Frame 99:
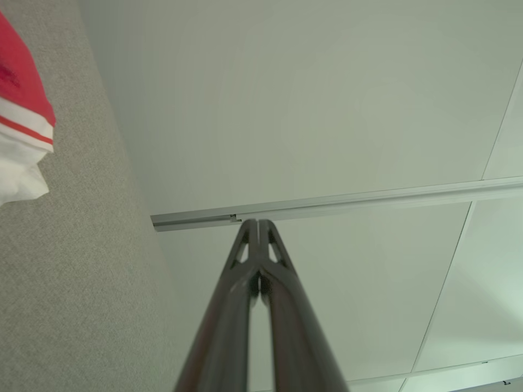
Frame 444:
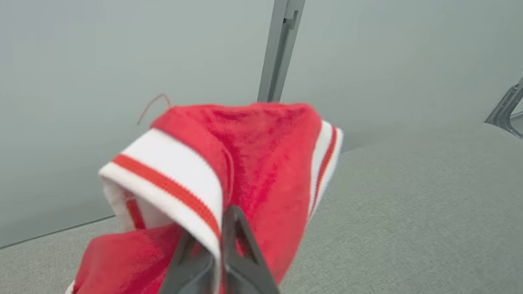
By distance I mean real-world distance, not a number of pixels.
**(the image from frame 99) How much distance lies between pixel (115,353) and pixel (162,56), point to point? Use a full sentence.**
A straight line from pixel (115,353) to pixel (162,56) would be 47.1 cm long.

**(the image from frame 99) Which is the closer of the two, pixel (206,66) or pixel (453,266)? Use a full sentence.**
For pixel (206,66) versus pixel (453,266), closer to the camera is pixel (206,66).

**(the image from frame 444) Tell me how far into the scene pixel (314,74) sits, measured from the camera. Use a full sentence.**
From the lens, pixel (314,74) is about 73.2 cm away.

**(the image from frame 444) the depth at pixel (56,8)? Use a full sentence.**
By my estimate, pixel (56,8) is 40.4 cm from the camera.

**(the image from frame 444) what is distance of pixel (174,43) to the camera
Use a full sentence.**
Pixel (174,43) has a depth from the camera of 52.0 cm.

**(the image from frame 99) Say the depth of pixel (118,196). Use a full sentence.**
Pixel (118,196) is at a depth of 32.7 cm.

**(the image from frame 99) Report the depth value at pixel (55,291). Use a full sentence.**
The depth of pixel (55,291) is 20.2 cm.

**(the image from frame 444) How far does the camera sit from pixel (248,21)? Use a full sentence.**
Pixel (248,21) lies at roughly 56.5 cm from the camera.

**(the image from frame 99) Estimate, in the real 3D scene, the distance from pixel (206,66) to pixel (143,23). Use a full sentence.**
Pixel (143,23) lies at a distance from pixel (206,66) of about 13.0 cm.

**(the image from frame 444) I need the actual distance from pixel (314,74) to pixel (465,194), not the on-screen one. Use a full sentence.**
The real-world distance between pixel (314,74) and pixel (465,194) is approximately 36.3 cm.

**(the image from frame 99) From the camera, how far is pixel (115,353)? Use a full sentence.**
From where the picture was taken, pixel (115,353) is about 27.4 cm away.

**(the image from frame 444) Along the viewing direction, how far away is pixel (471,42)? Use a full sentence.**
The distance between the lens and pixel (471,42) is 90.4 cm.

